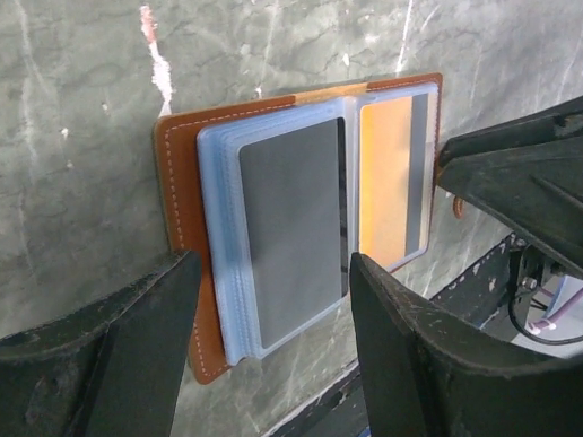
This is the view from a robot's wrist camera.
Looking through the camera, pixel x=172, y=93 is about 0.14 m away.
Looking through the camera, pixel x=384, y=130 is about 0.20 m away.
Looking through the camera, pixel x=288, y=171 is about 0.16 m away.
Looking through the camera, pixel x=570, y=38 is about 0.33 m away.
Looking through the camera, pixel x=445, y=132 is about 0.25 m away.
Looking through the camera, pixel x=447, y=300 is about 0.31 m away.
